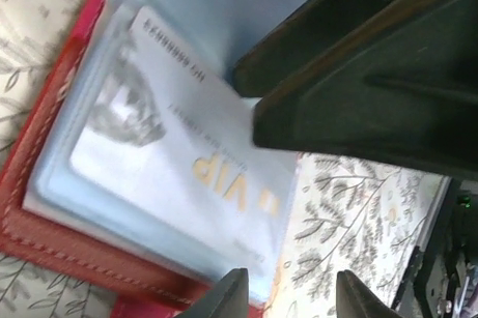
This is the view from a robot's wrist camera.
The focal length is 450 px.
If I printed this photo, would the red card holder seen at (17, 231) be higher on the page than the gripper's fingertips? Yes.
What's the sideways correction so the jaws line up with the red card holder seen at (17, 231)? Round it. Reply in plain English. The arm's lateral step to align the jaws with the red card holder seen at (17, 231) is 6 centimeters left.
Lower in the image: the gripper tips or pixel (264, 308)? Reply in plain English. Pixel (264, 308) is lower in the image.
